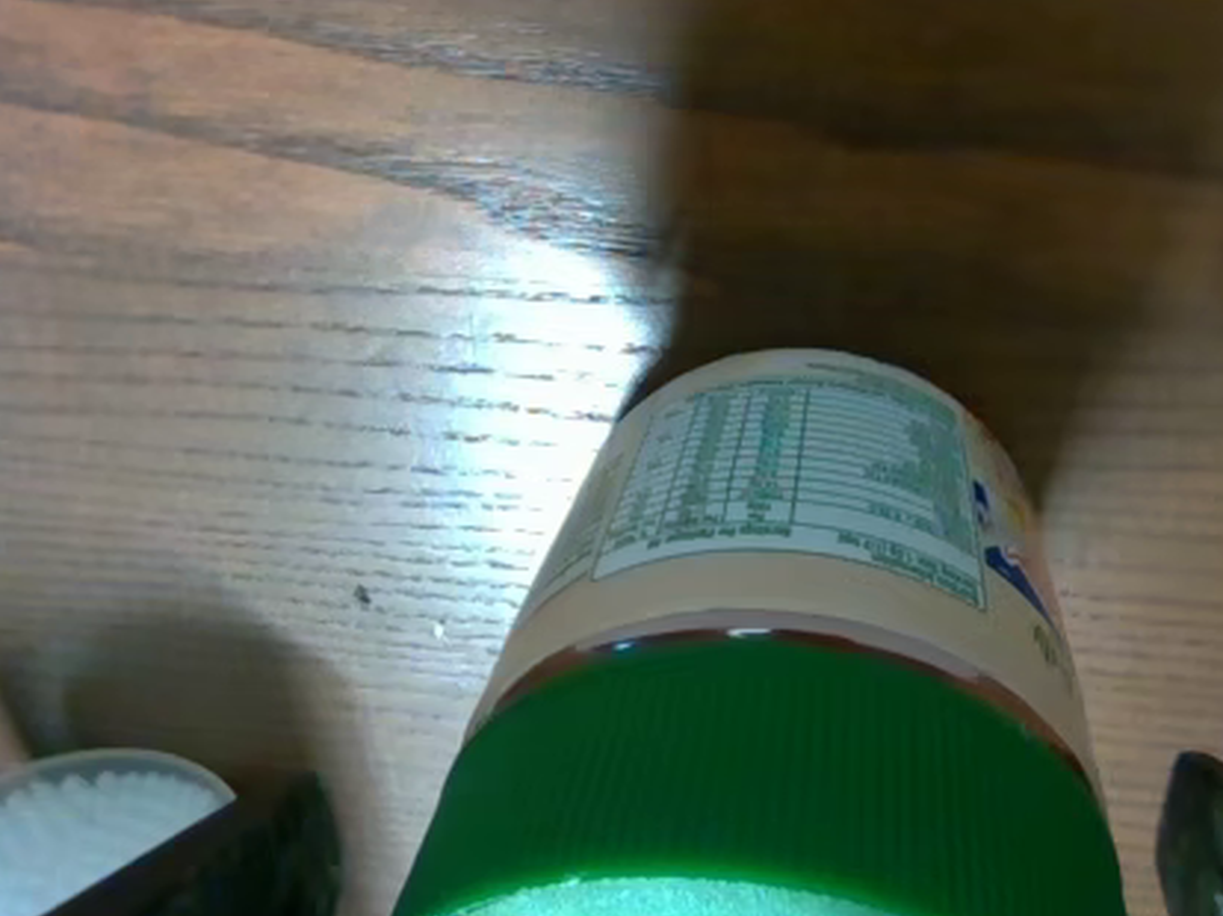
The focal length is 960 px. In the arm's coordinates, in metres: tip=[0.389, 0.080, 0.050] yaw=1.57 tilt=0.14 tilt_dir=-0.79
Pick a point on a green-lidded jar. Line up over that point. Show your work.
Green-lidded jar: at (772, 828)
Where the gripper would land: (774, 521)
Gap right in the image ≈ 0.005 m
Gap up in the image ≈ 0.022 m (as if seen from straight overhead; perspective puts the point's pixel below the landing spot)
Image right, in the arm's axes = (cos(yaw), sin(yaw)) = (cos(1.57), sin(1.57)) = (0.001, 1.000)
Image up, in the arm's axes = (-sin(yaw), cos(yaw)) = (-1.000, 0.001)
Move = gap right * image right + gap up * image up = 0.005 * (0.001, 1.000) + 0.022 * (-1.000, 0.001) = (-0.022, 0.005) m
Goal = tip + move = (0.389, 0.080) + (-0.022, 0.005) = (0.367, 0.085) m
Distance to move = sqrt((-0.022)^2 + 0.005^2) = 0.023 m
Lined up already (within 0.02 m)? 0.023 >= 0.02, so no
